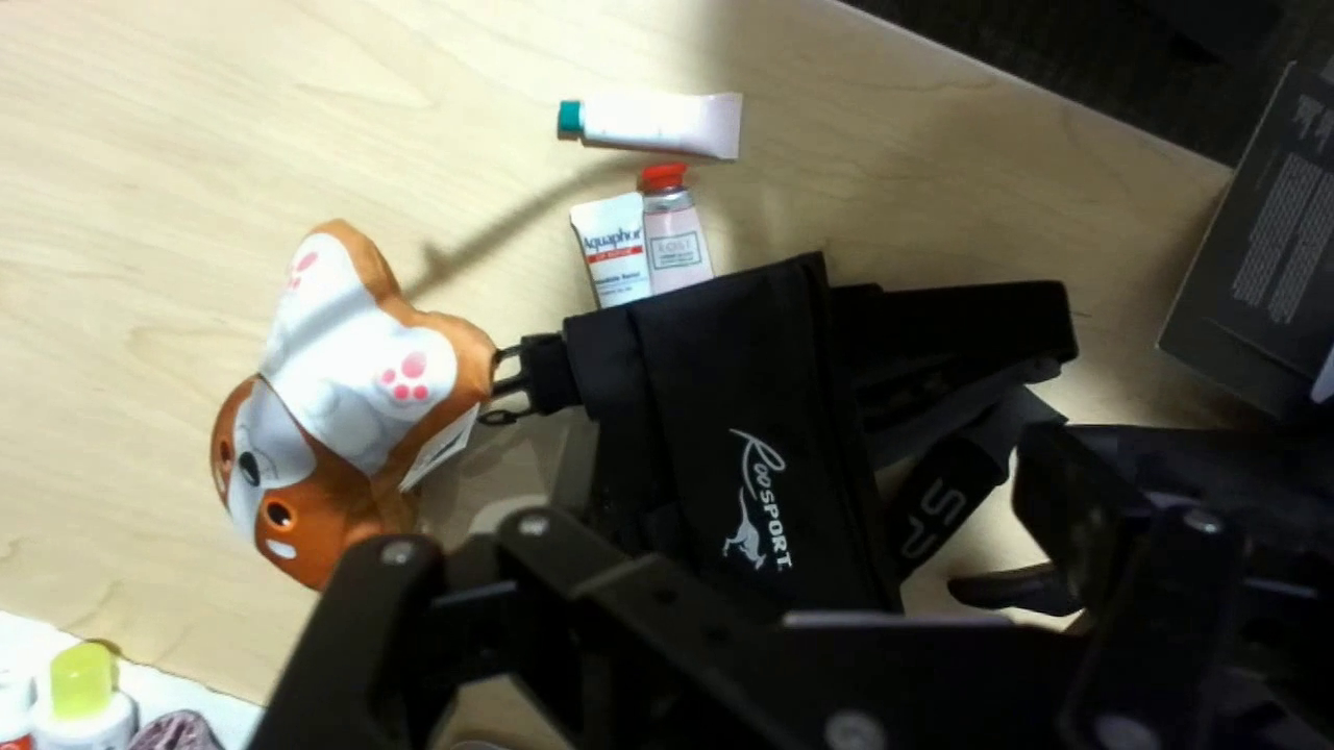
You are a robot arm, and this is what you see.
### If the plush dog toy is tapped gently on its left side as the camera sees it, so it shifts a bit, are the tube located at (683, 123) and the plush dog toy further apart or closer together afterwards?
closer together

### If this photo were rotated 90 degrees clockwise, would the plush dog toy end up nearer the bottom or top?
top

